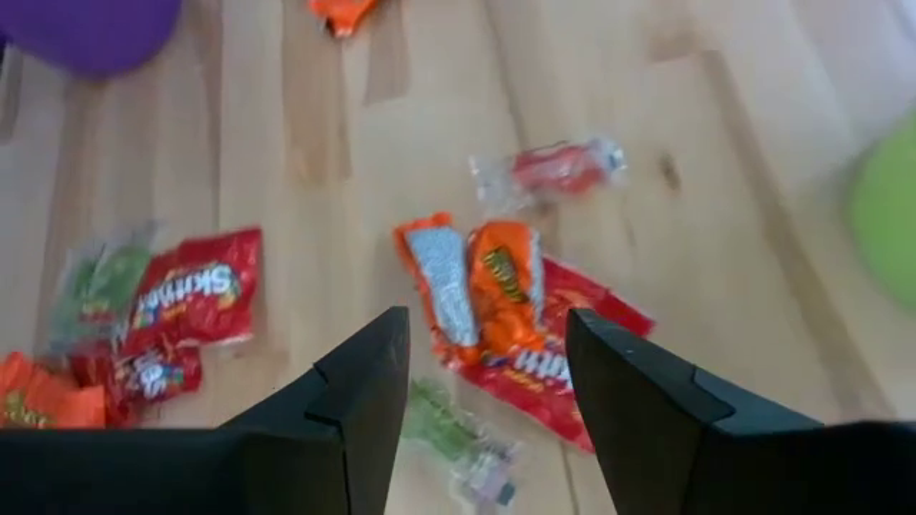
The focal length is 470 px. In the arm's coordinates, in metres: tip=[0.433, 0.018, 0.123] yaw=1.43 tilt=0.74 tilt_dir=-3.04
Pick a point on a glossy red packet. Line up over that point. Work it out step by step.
Glossy red packet: pixel (525, 381)
Spot straight below the gripper: (531, 380)
Offset right in the picture ≈ -0.003 m
Offset up in the picture ≈ 0.000 m
Picture right, in the arm's axes = (cos(yaw), sin(yaw)) = (cos(1.43), sin(1.43)) = (0.140, 0.990)
Picture up, in the arm's axes = (-sin(yaw), cos(yaw)) = (-0.990, 0.140)
Move = offset right × picture right + offset up × picture up = -0.003 × (0.140, 0.990) + 0.000 × (-0.990, 0.140) = (0.000, -0.003) m
Target = tip + move = (0.433, 0.018) + (0.000, -0.003) = (0.433, 0.015) m
Distance to move = √(0.000² + (-0.003)²) = 0.003 m
Lined up before the move (within 0.02 m)? 0.003 < 0.02, so yes
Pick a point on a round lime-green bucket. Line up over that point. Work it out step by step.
Round lime-green bucket: pixel (882, 202)
Spot straight below the gripper: (531, 380)
Offset right in the picture ≈ 0.152 m
Offset up in the picture ≈ 0.070 m
Picture right, in the arm's axes = (cos(yaw), sin(yaw)) = (cos(1.43), sin(1.43)) = (0.140, 0.990)
Picture up, in the arm's axes = (-sin(yaw), cos(yaw)) = (-0.990, 0.140)
Move = offset right × picture right + offset up × picture up = 0.152 × (0.140, 0.990) + 0.070 × (-0.990, 0.140) = (-0.048, 0.160) m
Target = tip + move = (0.433, 0.018) + (-0.048, 0.160) = (0.385, 0.178) m
Distance to move = √((-0.048)² + 0.160²) = 0.167 m
Lined up before the move (within 0.02 m)? 0.167 ≥ 0.02, so no
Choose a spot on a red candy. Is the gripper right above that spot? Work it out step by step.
Red candy: pixel (198, 285)
Spot straight below the gripper: (531, 380)
Offset right in the picture ≈ -0.178 m
Offset up in the picture ≈ 0.051 m
Picture right, in the arm's axes = (cos(yaw), sin(yaw)) = (cos(1.43), sin(1.43)) = (0.140, 0.990)
Picture up, in the arm's axes = (-sin(yaw), cos(yaw)) = (-0.990, 0.140)
Move = offset right × picture right + offset up × picture up = -0.178 × (0.140, 0.990) + 0.051 × (-0.990, 0.140) = (-0.075, -0.169) m
Target = tip + move = (0.433, 0.018) + (-0.075, -0.169) = (0.358, -0.151) m
Distance to move = √((-0.075)² + (-0.169)²) = 0.185 m
Lined up (within 0.02 m)? 0.185 ≥ 0.02, so no
